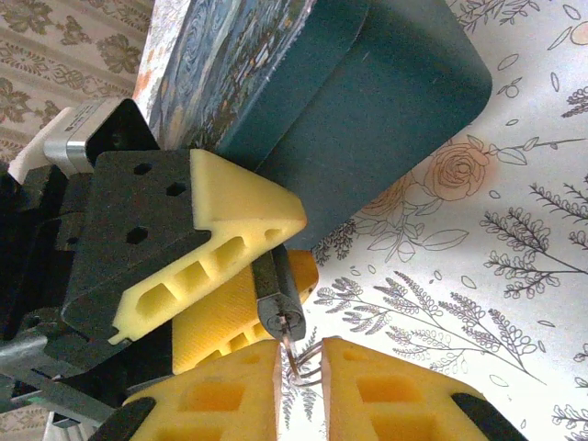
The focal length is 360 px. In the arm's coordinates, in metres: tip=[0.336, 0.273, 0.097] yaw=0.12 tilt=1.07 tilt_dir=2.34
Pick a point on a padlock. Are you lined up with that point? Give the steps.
Padlock: at (274, 293)
Spot straight below the gripper: (448, 350)
Gap right in the picture: about -0.006 m
Gap up in the picture: about 0.017 m
Picture right, in the arm's axes = (cos(yaw), sin(yaw)) = (cos(0.12), sin(0.12)) = (0.993, 0.120)
Picture up, in the arm's axes = (-sin(yaw), cos(yaw)) = (-0.120, 0.993)
Move = gap right * picture right + gap up * picture up = -0.006 * (0.993, 0.120) + 0.017 * (-0.120, 0.993) = (-0.008, 0.016) m
Target = tip + move = (0.336, 0.273) + (-0.008, 0.016) = (0.328, 0.289) m
Length of the move = sqrt((-0.008)^2 + 0.016^2) = 0.018 m
Lined up (within 0.02 m)? 0.018 < 0.02, so yes
